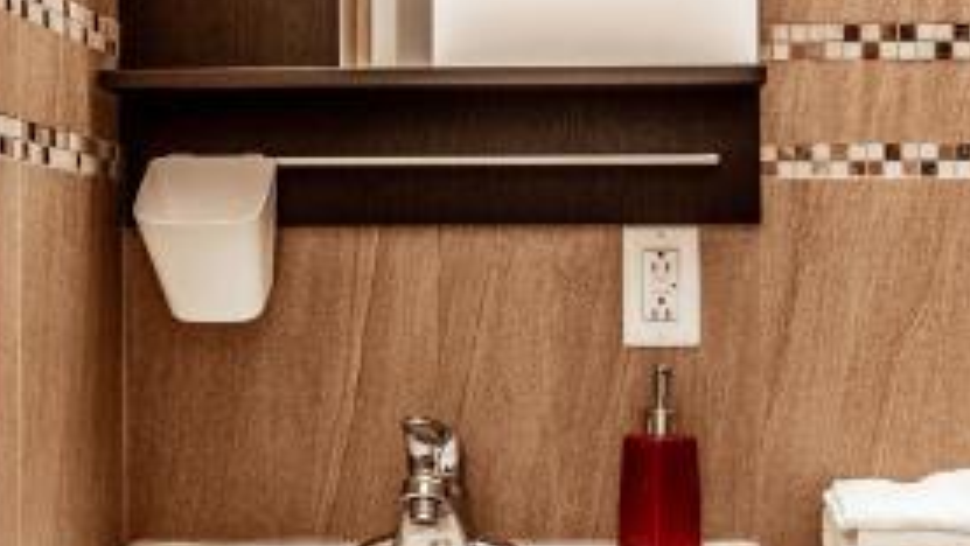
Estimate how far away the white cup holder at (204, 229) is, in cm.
156.9
